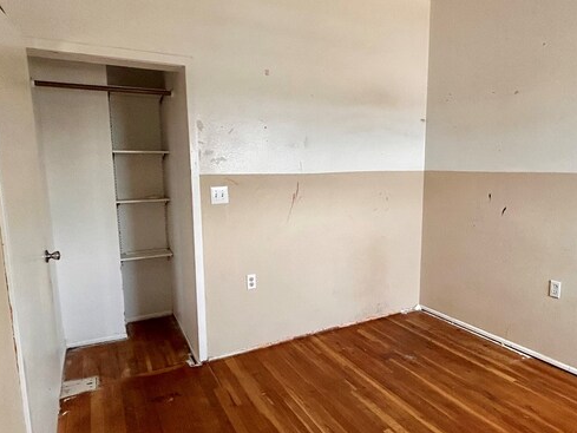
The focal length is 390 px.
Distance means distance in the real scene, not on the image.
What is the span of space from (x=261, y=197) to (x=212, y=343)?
3.56 ft

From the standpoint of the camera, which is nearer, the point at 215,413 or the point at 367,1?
the point at 215,413

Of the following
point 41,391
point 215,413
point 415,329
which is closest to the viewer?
point 41,391

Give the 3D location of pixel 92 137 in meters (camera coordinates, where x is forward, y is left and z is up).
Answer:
(2.95, 1.42, 0.58)

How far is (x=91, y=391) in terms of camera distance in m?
2.42

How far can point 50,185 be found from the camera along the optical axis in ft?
9.46

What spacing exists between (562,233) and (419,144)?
1.38m

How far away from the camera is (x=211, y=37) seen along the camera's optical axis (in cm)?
249

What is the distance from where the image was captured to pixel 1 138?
1.52 meters

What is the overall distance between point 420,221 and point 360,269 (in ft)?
2.51

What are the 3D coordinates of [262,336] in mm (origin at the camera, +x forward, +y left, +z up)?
(2908, 189, -910)

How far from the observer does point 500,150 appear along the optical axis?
2757 millimetres

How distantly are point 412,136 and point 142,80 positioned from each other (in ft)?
7.73

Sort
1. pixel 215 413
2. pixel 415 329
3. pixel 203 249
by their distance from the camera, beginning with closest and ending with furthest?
pixel 215 413 < pixel 203 249 < pixel 415 329

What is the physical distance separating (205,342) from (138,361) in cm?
52

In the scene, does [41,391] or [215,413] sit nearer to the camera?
[41,391]

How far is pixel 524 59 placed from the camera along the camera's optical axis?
2.55 metres

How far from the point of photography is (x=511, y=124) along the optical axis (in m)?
2.67

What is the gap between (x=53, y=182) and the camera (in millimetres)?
2893

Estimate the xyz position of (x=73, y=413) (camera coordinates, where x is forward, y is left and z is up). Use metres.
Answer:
(2.20, 1.19, -1.10)

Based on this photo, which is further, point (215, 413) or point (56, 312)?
point (56, 312)

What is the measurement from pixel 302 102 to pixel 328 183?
25.2 inches

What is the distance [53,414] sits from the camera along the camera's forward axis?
203cm
